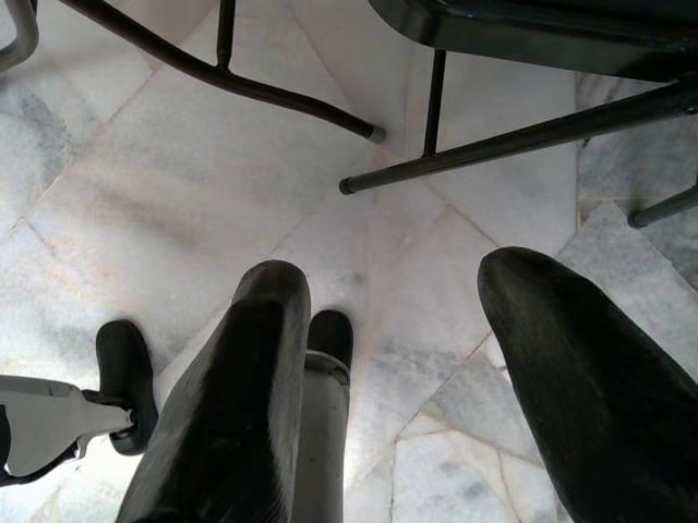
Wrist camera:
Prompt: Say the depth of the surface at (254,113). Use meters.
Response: 0.664 m

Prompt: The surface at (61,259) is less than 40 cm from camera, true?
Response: No

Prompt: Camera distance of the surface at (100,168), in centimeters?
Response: 66.8 cm

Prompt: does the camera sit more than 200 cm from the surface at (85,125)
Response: No

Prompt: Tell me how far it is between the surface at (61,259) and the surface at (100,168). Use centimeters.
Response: 15.1 cm

